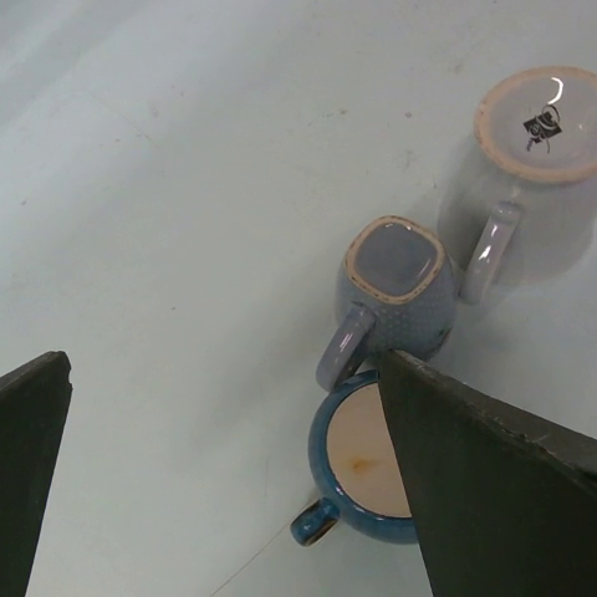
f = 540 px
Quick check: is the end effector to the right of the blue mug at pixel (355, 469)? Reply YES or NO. NO
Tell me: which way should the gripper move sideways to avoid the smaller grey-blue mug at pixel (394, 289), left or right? left
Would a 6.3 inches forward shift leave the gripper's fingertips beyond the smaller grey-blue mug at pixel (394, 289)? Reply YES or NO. YES
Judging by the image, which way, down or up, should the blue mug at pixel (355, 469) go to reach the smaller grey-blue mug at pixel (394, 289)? up
